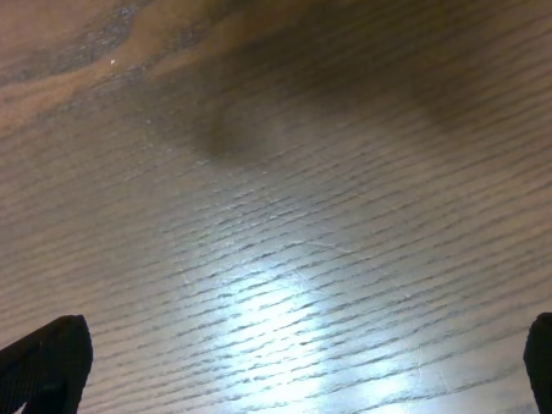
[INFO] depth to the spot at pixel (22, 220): 7.0 in.
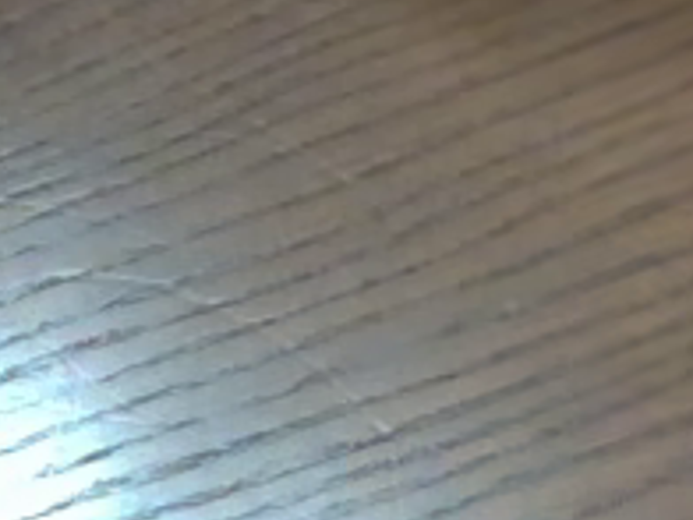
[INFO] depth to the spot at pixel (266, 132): 6.1 in.
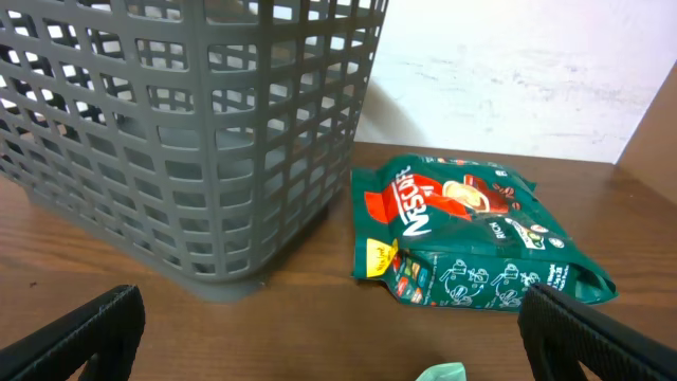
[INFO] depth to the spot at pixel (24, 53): 8.0 in.
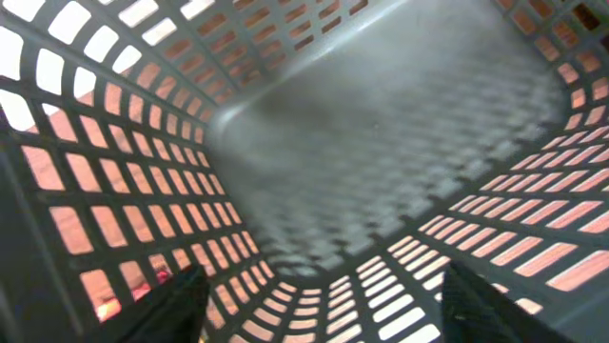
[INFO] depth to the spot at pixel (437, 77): 13.0 in.
